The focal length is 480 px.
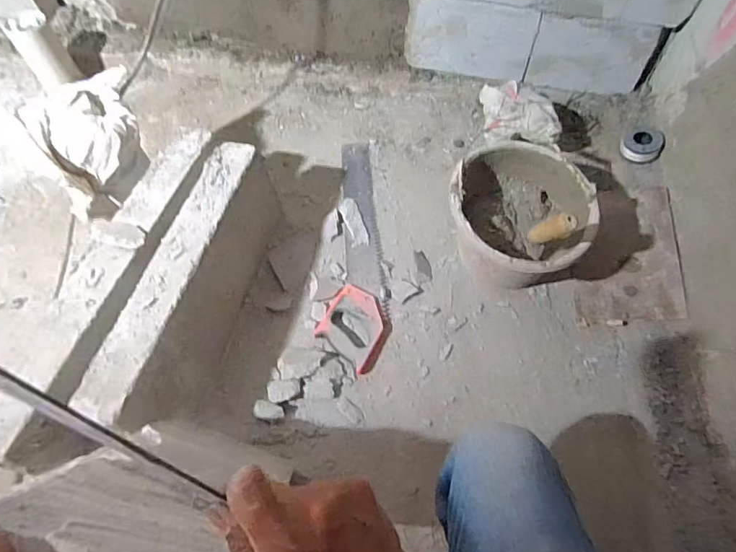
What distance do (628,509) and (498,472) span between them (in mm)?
406

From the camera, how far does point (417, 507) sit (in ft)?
2.598

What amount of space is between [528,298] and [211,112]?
2.985 ft

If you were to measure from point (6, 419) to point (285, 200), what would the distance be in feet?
1.967

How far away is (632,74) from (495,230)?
24.62 inches

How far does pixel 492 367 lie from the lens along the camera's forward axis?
0.898 meters

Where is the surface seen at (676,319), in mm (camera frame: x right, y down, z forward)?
(587, 82, 863)

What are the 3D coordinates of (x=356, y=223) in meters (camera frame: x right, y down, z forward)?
(-0.023, -0.117, 1.042)

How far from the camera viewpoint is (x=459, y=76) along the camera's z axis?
3.969 feet

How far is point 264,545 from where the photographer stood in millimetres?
276

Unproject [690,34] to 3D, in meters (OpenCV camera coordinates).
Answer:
(0.704, -0.527, 0.949)

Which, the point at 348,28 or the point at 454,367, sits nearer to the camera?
the point at 454,367

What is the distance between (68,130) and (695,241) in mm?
1145

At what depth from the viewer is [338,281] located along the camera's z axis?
0.975m

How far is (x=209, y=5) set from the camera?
1203 mm

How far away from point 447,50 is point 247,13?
1.687 feet

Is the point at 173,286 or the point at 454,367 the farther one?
the point at 454,367

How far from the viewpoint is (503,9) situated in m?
1.044

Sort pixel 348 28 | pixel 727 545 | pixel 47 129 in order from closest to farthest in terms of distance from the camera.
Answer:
pixel 727 545, pixel 47 129, pixel 348 28

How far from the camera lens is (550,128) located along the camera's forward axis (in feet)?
3.302

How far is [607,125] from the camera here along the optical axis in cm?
113.9

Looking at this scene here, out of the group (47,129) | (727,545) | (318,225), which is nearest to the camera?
(727,545)
